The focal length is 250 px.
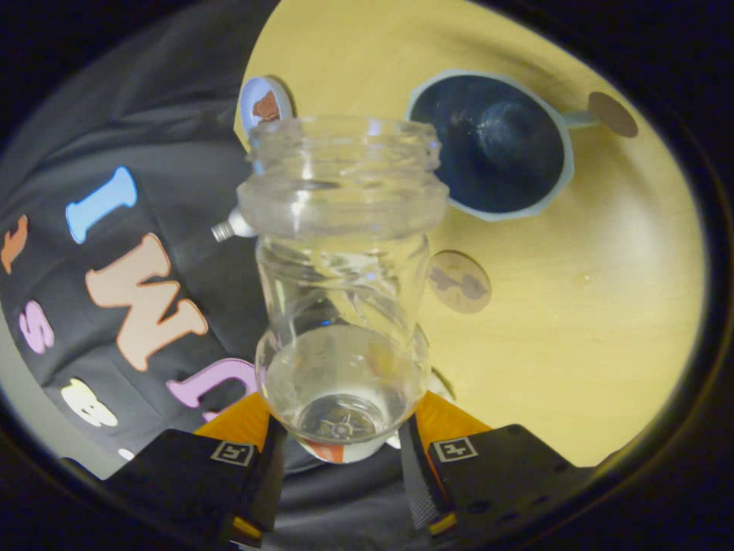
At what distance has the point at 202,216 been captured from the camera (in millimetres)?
576

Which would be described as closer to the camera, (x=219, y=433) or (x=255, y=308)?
(x=219, y=433)

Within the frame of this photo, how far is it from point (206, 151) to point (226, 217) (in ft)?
0.900

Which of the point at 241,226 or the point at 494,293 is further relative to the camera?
the point at 241,226

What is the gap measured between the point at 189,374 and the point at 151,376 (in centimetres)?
13.5

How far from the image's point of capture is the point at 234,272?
61.8cm

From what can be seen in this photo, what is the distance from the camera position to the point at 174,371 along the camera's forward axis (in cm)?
50.9

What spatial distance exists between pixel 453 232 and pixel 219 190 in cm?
65.7

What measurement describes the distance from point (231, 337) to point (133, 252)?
41.4 cm

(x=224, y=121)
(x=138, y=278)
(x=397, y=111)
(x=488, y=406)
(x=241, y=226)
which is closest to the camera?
(x=397, y=111)

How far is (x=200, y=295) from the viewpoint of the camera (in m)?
0.571

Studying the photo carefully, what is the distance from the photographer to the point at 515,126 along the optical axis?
124mm

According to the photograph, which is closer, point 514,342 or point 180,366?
point 514,342

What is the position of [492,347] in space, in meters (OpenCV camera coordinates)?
(0.173, 0.110, 0.298)

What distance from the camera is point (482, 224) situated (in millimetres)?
222

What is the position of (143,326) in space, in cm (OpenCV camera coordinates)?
(-62.0, 15.7, 47.7)

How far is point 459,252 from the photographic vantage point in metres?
0.266

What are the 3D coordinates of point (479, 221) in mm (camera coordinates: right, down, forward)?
(110, -61, 223)

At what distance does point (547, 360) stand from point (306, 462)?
855 mm

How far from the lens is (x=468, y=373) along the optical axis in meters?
0.360

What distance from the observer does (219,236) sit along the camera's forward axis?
30.4cm

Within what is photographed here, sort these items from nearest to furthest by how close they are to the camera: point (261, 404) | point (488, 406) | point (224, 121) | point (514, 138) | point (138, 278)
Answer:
point (261, 404)
point (514, 138)
point (488, 406)
point (138, 278)
point (224, 121)

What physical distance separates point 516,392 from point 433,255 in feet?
0.904
